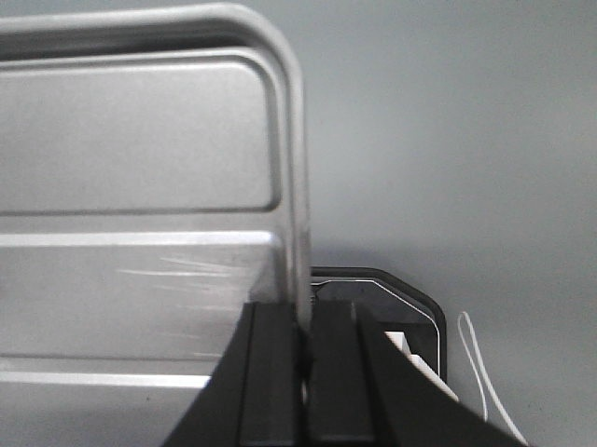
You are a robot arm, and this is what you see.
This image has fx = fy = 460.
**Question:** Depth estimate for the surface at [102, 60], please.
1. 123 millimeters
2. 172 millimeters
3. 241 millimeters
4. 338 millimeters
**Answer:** 1

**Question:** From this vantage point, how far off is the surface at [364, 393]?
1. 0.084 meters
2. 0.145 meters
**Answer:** 1

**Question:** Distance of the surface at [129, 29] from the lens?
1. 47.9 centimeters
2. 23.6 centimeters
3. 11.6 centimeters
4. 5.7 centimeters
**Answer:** 3

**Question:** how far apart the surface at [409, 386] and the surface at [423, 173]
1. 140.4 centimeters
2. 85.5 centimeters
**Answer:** 2

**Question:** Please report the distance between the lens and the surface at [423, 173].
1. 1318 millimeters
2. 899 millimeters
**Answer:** 2

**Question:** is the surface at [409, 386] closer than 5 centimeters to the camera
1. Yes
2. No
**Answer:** 2

